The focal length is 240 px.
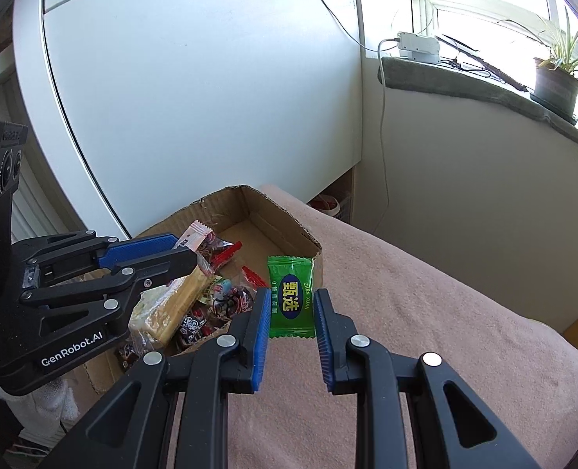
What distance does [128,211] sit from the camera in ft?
0.865

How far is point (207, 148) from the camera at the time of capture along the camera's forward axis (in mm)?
318

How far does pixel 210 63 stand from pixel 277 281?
0.303 meters

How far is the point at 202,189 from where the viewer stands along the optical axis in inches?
13.53

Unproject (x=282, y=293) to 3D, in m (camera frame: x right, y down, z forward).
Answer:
(-0.003, 0.030, 0.122)

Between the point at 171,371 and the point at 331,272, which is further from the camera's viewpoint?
the point at 331,272

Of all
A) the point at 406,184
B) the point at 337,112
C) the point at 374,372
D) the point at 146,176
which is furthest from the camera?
the point at 406,184

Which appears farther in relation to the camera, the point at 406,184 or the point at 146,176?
the point at 406,184

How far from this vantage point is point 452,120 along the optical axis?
0.407m

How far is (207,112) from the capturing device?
0.953ft

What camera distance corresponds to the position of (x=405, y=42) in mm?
390

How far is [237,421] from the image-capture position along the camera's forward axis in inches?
6.23

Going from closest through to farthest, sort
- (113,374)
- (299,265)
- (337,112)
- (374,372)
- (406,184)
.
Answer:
(374,372), (299,265), (113,374), (337,112), (406,184)

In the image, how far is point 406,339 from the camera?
0.636 ft

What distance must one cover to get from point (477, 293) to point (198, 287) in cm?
30.9

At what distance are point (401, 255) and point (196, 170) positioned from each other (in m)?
0.298

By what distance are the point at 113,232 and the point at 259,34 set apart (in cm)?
35.7

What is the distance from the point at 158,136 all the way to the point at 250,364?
0.291m

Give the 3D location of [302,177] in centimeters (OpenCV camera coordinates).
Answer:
(2.9, -12.5, 51.6)

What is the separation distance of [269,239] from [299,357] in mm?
154

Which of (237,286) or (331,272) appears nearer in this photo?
(237,286)

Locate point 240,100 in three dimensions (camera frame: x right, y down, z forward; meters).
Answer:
(-0.073, -0.203, 0.319)

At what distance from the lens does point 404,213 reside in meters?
0.640
